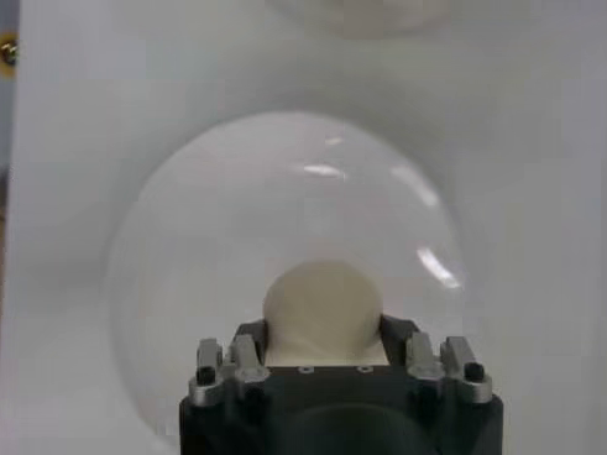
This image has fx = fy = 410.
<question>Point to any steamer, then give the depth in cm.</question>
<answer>I'd need a view that shows the steamer, and this one doesn't.</answer>
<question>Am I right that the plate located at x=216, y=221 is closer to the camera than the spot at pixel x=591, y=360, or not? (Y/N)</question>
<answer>Y</answer>
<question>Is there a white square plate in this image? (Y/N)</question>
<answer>N</answer>
